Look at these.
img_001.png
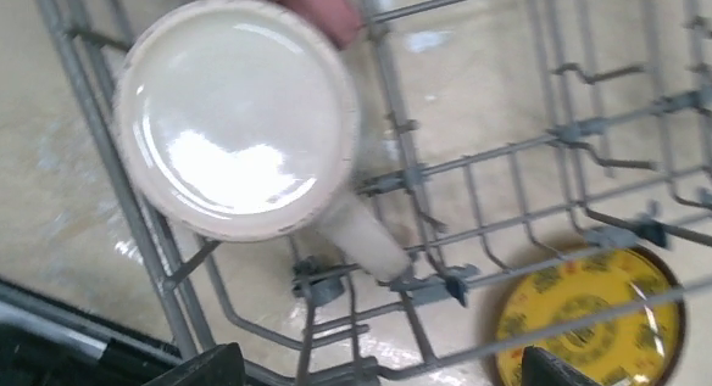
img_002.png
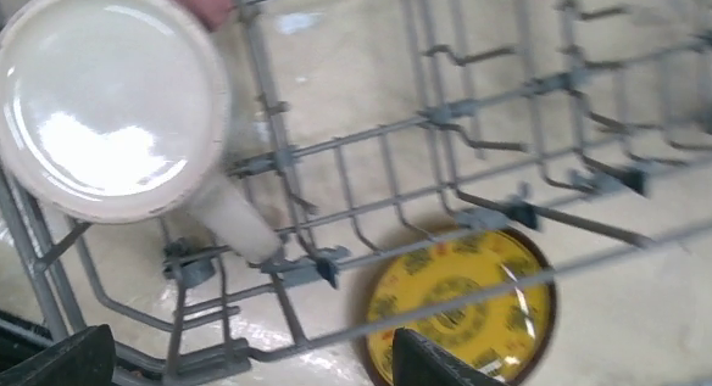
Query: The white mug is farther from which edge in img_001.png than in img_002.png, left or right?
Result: left
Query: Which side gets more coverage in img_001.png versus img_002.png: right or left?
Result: left
